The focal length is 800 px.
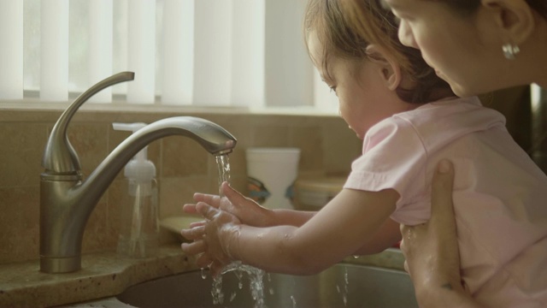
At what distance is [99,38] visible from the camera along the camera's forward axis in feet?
5.52

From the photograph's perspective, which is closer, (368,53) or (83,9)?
(368,53)

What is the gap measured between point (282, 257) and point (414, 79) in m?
0.31

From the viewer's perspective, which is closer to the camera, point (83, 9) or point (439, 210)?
point (439, 210)

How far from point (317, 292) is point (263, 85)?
61 cm

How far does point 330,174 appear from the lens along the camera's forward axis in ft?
7.05

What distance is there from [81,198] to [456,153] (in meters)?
0.66

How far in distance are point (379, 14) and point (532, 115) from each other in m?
0.99

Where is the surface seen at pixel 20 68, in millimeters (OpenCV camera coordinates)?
(-487, -165, 1547)

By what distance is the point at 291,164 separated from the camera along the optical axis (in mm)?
1915

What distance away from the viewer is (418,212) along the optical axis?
1.08 meters

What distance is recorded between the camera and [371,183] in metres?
0.98

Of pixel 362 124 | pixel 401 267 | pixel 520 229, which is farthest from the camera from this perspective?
pixel 401 267

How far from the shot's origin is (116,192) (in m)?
1.61

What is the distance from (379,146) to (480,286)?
220 millimetres

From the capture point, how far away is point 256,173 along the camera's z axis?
1.87m

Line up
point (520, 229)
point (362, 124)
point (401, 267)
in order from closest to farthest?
point (520, 229)
point (362, 124)
point (401, 267)

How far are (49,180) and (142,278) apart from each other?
273 millimetres

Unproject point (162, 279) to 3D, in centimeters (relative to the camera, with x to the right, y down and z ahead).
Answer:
(-21, 24, 154)

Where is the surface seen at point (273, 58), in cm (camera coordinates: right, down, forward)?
(0, -25, 211)

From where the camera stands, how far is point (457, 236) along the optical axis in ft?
3.40

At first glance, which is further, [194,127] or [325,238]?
[194,127]

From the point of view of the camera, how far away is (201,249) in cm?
118
